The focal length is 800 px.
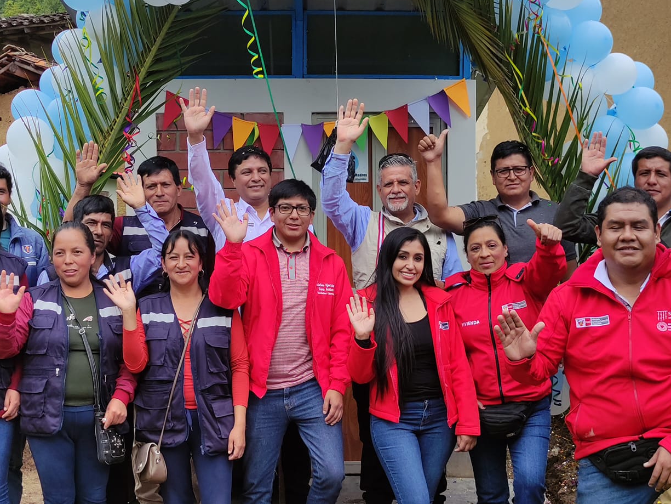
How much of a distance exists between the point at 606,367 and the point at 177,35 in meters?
3.08

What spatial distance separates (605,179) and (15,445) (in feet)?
11.6

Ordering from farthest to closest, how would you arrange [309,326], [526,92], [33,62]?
[33,62]
[526,92]
[309,326]

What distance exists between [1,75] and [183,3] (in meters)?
8.98

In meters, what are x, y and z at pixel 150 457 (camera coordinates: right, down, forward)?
(-0.82, 0.91, 3.48)

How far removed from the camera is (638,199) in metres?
3.33

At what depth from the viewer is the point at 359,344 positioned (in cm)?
363

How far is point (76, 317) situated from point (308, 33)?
10.7ft

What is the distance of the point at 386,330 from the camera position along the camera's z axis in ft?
12.3

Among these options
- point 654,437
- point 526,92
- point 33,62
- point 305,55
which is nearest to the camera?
point 654,437

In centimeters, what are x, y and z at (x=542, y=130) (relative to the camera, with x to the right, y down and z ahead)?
(120, -70, 475)

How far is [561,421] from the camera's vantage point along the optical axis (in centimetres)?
659

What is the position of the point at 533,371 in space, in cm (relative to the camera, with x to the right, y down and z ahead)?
(84, 51, 345)

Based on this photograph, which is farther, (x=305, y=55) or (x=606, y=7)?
(x=606, y=7)

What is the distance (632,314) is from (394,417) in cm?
112

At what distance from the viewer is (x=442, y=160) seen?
5736 millimetres

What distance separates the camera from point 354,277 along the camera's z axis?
429cm

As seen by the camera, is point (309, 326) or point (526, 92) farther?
point (526, 92)

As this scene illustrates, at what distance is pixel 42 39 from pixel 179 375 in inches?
625

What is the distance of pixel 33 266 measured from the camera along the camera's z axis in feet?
13.2

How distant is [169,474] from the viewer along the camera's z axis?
3637 mm

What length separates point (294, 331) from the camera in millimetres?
3836

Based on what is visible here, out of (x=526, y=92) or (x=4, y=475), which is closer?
(x=4, y=475)
